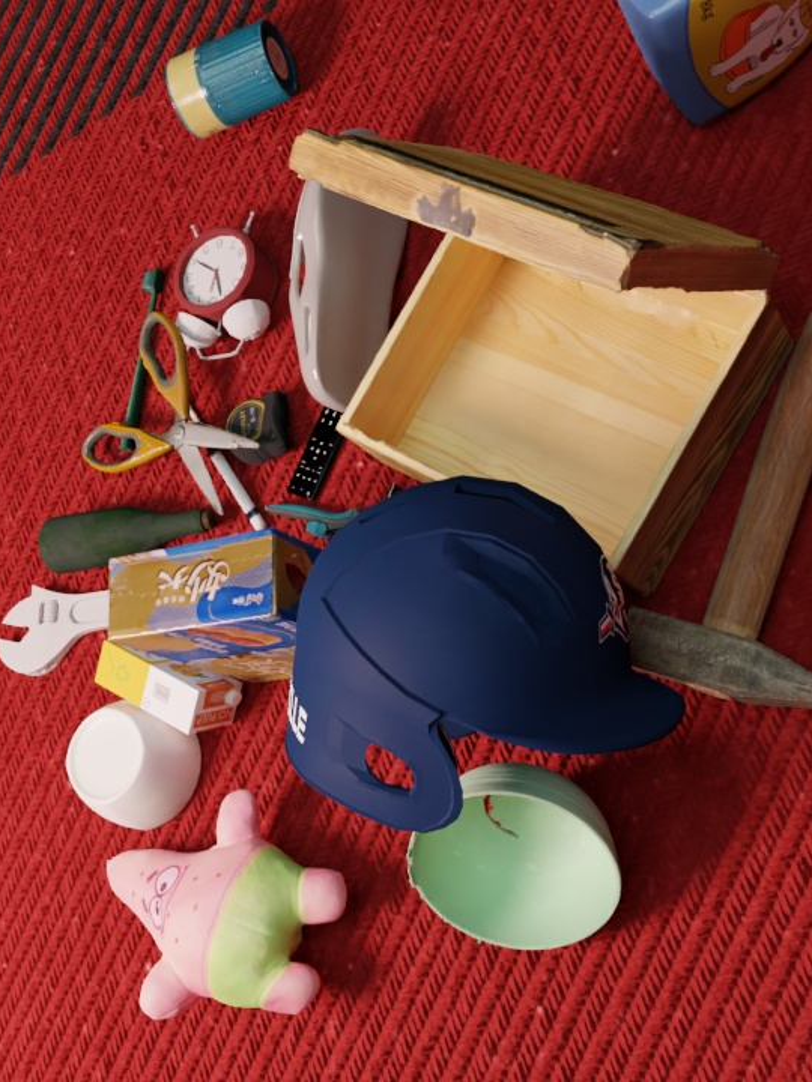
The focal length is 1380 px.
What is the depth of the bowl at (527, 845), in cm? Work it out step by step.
Opposite edges: (407, 858), (618, 860)
Actual span ≈ 15.2 cm
Span in the image = √((618 - 407)² + (860 - 858)²) = 211 px
Depth = focal length · actual span / span in the image = 1380 · 15.2 / 211 = 99.4 cm
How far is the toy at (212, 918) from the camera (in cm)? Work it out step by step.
Opposite edges: (109, 887), (347, 887)
Actual span ≈ 19.3 cm
Span in the image = 347 - 109 = 238 px
Depth = focal length · actual span / span in the image = 1380 · 19.3 / 238 = 111.9 cm
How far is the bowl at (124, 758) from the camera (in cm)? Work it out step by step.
Opposite edges: (71, 738), (191, 797)
Actual span ≈ 11.7 cm
Span in the image = √((191 - 71)² + (797 - 738)²) = 134 px
Depth = focal length · actual span / span in the image = 1380 · 11.7 / 134 = 120.5 cm
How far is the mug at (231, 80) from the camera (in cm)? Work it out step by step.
Opposite edges: (172, 105), (290, 52)
Actual span ≈ 12.7 cm
Span in the image = √((290 - 172)² + (105 - 52)²) = 129 px
Depth = focal length · actual span / span in the image = 1380 · 12.7 / 129 = 135.9 cm
